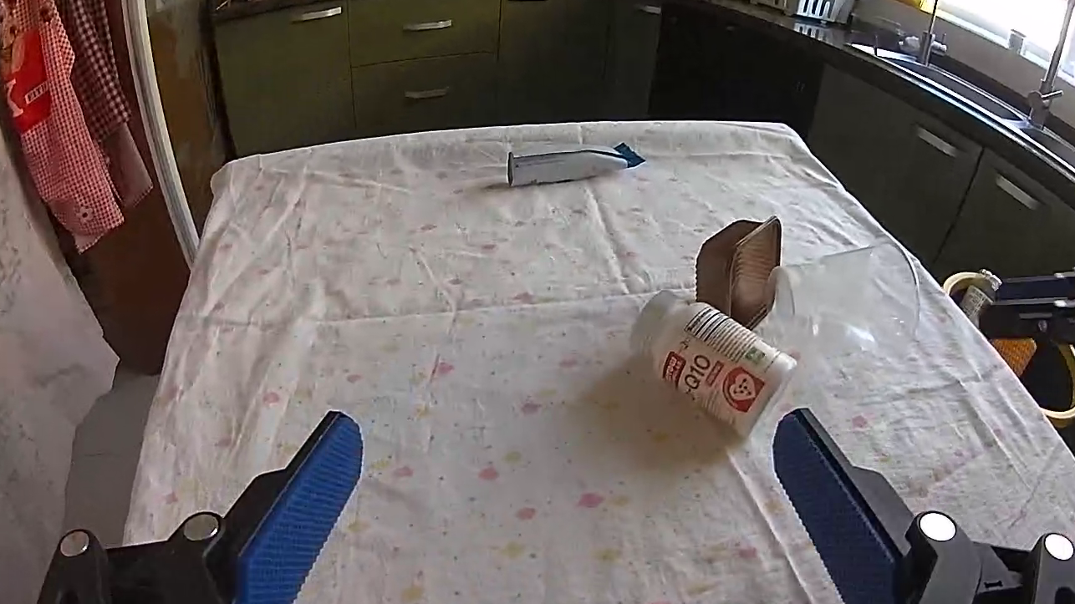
Prompt: To place the sink faucet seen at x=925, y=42 at the horizontal centre of the image, should we move it left or right?
Response: left

Prompt: To put the bottle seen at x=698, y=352 where the sink faucet is, should it go right or left in the photo?
Response: right

Prompt: To reach the bottle in this image, which way should the sink faucet go vertically?
Response: down

